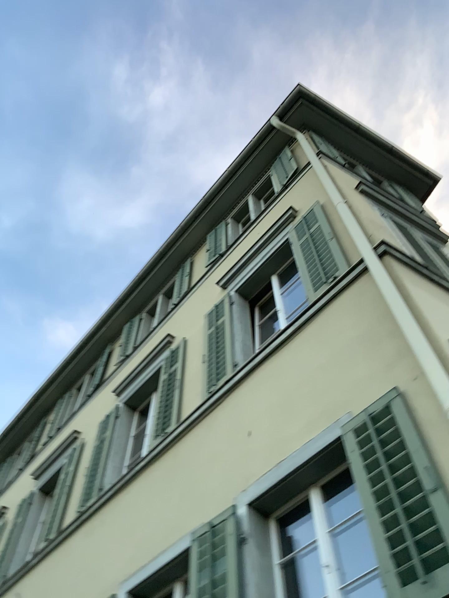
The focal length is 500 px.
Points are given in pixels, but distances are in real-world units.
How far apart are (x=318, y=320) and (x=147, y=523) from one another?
2.34 m

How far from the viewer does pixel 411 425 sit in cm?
282

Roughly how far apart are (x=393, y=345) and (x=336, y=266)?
137 centimetres

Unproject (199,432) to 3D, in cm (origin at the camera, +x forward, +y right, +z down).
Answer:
(493, -24, 137)

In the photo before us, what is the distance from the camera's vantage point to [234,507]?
3.63 meters

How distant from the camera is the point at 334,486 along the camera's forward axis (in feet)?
12.3

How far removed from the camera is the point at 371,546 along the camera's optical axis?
2.58m

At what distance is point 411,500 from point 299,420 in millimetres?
1294

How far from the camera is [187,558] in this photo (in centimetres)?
402

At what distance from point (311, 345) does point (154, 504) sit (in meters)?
2.03

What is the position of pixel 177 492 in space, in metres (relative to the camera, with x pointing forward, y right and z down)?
(4.47, -0.41, 1.79)

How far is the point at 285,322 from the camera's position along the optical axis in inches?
186

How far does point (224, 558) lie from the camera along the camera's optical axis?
11.0 ft

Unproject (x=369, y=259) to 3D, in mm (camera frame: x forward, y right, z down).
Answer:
(4094, 1196, -280)

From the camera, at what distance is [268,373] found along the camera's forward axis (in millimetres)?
4477

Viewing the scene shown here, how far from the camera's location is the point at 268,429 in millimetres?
3971

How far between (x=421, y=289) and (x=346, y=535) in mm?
2005
